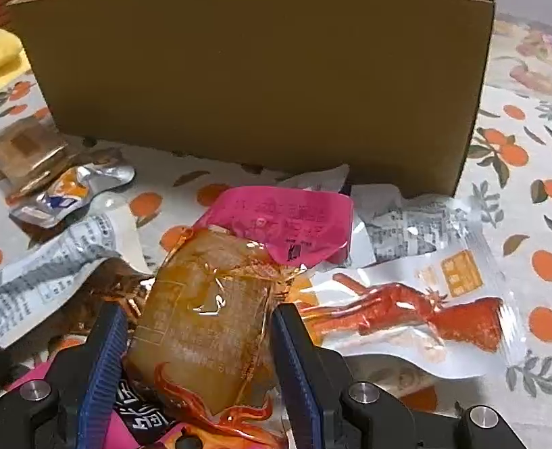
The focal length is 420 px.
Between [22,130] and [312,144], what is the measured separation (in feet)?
0.757

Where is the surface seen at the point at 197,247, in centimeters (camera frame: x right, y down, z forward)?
(-2.1, 0.6, 11.3)

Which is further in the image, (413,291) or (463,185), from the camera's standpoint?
(463,185)

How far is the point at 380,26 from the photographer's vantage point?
16.6 cm

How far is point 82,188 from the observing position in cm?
23.9

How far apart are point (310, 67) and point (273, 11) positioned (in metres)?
0.033

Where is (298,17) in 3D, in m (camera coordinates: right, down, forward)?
(0.014, -0.094, 0.175)

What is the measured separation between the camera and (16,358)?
0.171 meters

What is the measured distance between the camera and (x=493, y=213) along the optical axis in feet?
0.747

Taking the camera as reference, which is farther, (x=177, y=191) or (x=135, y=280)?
(x=177, y=191)

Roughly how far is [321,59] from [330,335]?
0.125 m

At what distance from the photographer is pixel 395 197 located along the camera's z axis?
0.714ft

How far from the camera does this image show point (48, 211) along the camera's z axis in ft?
0.750

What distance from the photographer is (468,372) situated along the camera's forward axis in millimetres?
142

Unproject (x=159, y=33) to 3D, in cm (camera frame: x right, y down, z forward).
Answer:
(-6.1, -10.5, 20.4)

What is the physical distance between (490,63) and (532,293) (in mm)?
1000

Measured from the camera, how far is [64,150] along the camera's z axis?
263 mm

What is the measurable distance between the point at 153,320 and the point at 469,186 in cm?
21.6

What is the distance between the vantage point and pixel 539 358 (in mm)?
164

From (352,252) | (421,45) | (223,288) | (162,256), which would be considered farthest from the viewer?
(162,256)

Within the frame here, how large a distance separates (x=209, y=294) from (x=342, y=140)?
144 mm

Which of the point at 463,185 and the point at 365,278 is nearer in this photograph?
the point at 365,278

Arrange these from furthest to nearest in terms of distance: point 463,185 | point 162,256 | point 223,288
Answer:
point 463,185
point 162,256
point 223,288
